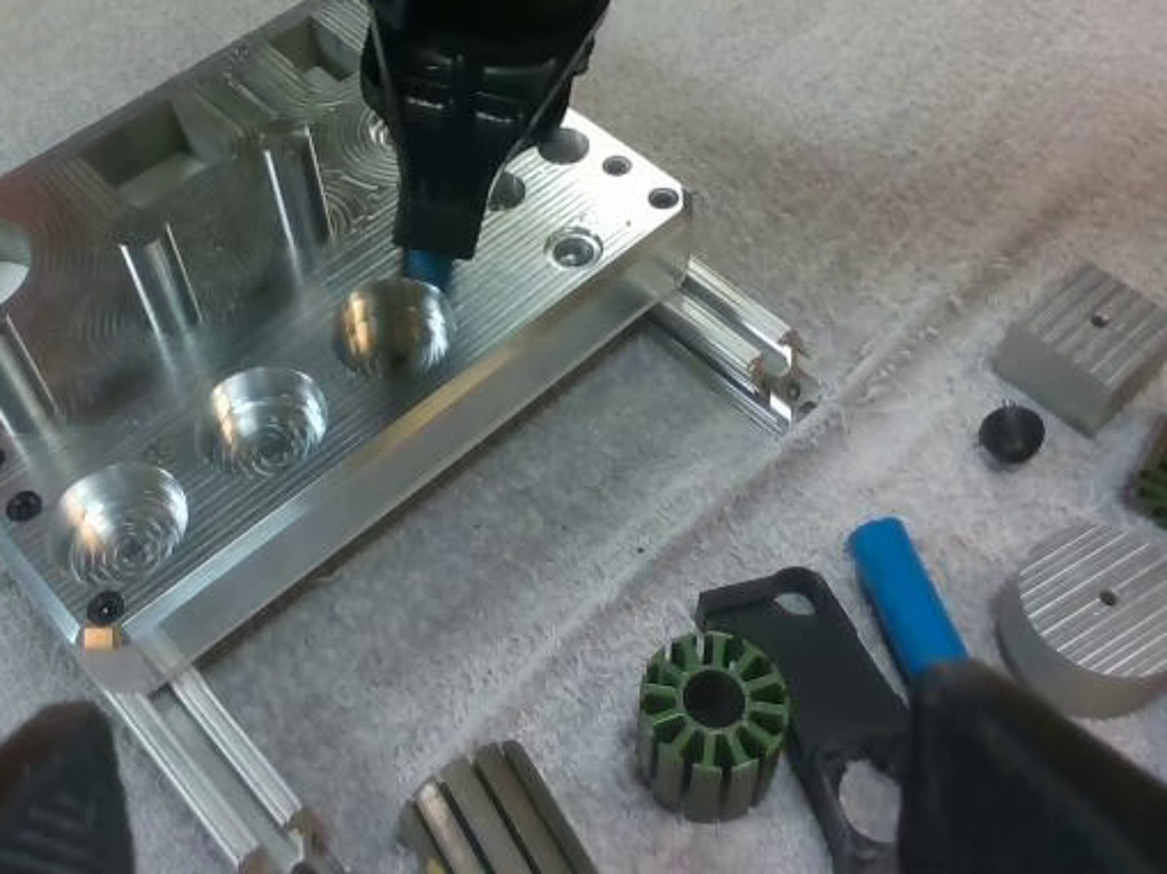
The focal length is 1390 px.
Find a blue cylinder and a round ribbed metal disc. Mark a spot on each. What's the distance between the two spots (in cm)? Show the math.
Blue cylinder: at (920, 631), depth ≈ 39.9 cm
Round ribbed metal disc: at (1083, 611), depth ≈ 39.0 cm
Gap across the image ≈ 4.3 cm
Depth gap = 39.9 - 39.0 = 0.9 cm
Straight-line distance = √(gap across the image² + depth gap²) = √(4.3² + 0.9²) = 4.4 cm
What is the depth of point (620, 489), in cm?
45.0
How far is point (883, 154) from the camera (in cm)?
53.3
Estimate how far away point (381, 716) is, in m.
0.410
